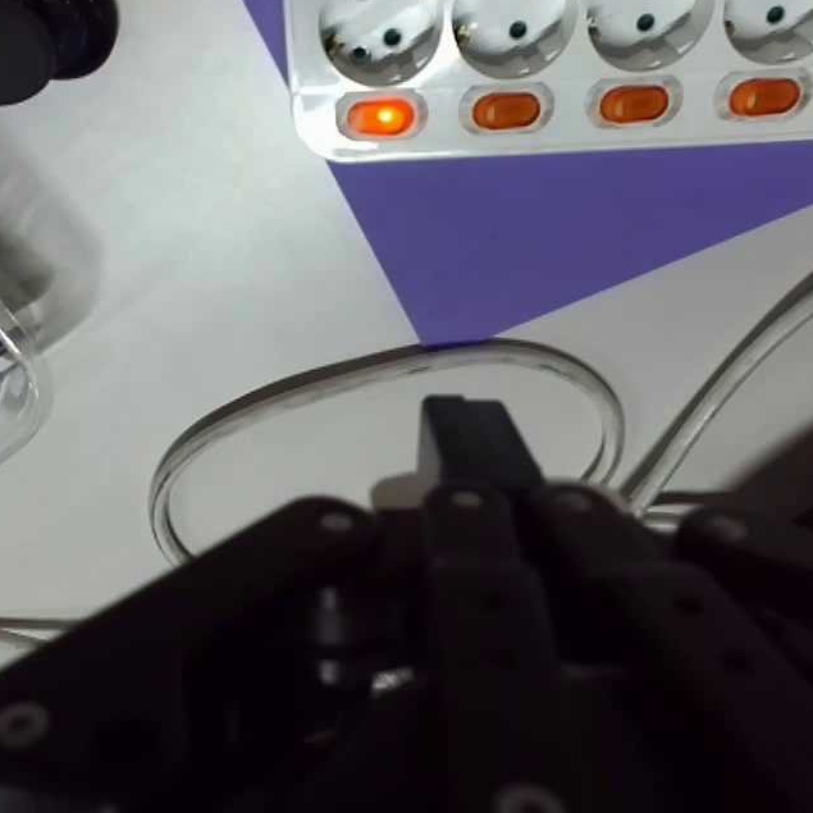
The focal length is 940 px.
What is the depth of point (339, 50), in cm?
31.5
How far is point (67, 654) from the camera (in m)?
0.095
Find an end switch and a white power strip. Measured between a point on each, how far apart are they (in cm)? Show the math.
End switch: at (380, 118), depth ≈ 31.5 cm
White power strip: at (693, 31), depth ≈ 30.1 cm
Gap across the image ≈ 10.2 cm
Depth gap = 31.5 - 30.1 = 1.4 cm
Total distance = sqrt(gap across the image^2 + depth gap^2) = sqrt(10.2^2 + 1.4^2) = 10.3 cm
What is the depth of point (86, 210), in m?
0.376
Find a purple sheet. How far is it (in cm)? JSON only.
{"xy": [488, 225], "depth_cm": 37.5}
